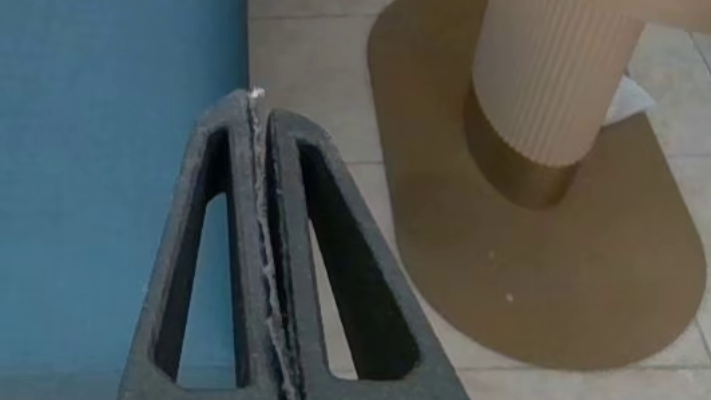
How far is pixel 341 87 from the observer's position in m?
1.394

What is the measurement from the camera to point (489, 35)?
120.4 cm

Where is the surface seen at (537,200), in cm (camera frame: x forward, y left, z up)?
(127.5, -23.9, 0.2)

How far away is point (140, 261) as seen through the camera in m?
0.587

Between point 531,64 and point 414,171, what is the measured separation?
0.815 ft

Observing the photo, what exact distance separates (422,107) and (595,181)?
0.860 ft

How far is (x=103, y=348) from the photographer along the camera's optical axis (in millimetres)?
539

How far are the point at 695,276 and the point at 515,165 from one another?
0.261 metres

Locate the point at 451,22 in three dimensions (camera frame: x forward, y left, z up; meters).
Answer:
(1.500, -0.150, 0.295)

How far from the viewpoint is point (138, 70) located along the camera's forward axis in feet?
2.291

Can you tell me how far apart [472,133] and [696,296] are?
0.348 meters

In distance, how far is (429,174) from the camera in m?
1.303

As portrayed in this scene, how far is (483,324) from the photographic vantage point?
1.159 m

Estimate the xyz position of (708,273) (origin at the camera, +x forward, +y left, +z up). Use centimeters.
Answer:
(127.0, -44.9, -9.4)

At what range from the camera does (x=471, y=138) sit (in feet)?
4.342

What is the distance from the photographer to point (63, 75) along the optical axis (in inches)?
27.04

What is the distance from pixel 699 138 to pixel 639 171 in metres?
0.145

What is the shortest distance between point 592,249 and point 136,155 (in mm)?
768
